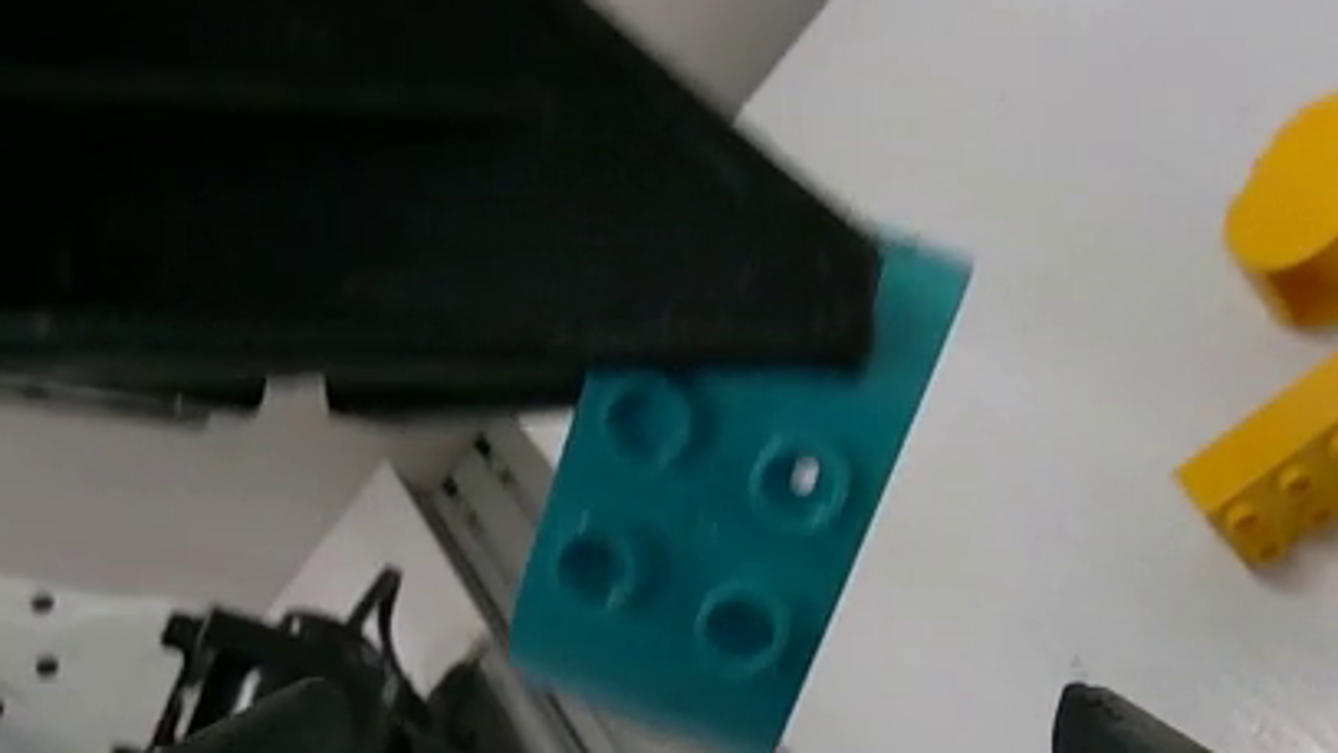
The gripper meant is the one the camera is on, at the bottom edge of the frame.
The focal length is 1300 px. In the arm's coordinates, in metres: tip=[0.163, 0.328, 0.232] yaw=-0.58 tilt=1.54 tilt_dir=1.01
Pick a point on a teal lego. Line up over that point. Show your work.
Teal lego: at (708, 514)
Going straight down, the gripper lands at: (698, 718)
Gap right in the picture ≈ 0.019 m
Gap up in the picture ≈ 0.008 m
Picture right, in the arm's axes = (cos(yaw), sin(yaw)) = (cos(-0.58), sin(-0.58)) = (0.836, -0.548)
Picture up, in the arm's axes = (-sin(yaw), cos(yaw)) = (0.548, 0.836)
Move = gap right * picture right + gap up * picture up = 0.019 * (0.836, -0.548) + 0.008 * (0.548, 0.836) = (0.020, -0.004) m
New position = tip + move = (0.163, 0.328) + (0.020, -0.004) = (0.183, 0.324) m
Length of the move = sqrt(0.020^2 + (-0.004)^2) = 0.02040 m
Lined up before moving (within 0.02 m)? 0.02040 >= 0.02, so no
